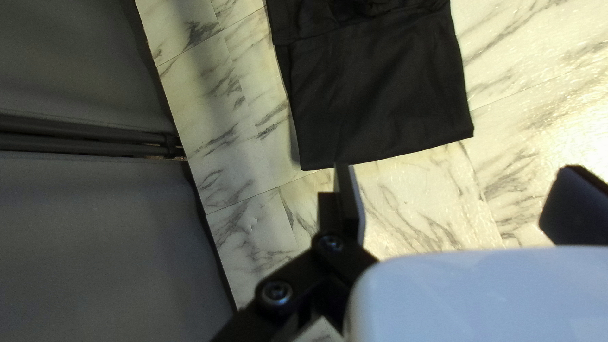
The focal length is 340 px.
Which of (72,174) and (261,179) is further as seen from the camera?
(261,179)

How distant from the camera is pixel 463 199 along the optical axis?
1.701 feet

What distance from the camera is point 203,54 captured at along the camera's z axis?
64.6cm

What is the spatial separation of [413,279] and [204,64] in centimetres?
65.7

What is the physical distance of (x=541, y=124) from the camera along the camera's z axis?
1.593ft

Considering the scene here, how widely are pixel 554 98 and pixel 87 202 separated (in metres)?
0.661

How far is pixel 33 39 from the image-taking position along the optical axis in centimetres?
48.5

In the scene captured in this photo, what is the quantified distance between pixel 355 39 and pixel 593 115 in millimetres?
355

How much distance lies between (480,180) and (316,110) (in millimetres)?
273

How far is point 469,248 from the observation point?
0.516 metres

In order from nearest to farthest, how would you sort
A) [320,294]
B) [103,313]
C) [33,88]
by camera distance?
[320,294]
[103,313]
[33,88]

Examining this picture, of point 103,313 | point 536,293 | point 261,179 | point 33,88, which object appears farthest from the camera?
point 261,179

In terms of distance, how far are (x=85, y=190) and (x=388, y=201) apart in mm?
441

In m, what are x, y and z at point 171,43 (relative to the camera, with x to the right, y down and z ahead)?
(-0.262, -0.264, 0.666)

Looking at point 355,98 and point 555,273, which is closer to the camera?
point 555,273

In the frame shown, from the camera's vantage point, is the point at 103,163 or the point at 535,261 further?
the point at 103,163

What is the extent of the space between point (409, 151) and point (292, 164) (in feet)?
0.651

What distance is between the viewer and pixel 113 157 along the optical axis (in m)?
0.534

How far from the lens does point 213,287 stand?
0.623 meters

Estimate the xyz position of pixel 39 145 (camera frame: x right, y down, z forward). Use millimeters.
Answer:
(-334, -43, 428)

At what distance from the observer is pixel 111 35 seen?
0.636 metres

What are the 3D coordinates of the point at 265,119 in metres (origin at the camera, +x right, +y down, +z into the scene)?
(-0.072, -0.107, 0.612)

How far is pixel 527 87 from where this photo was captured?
49.0cm
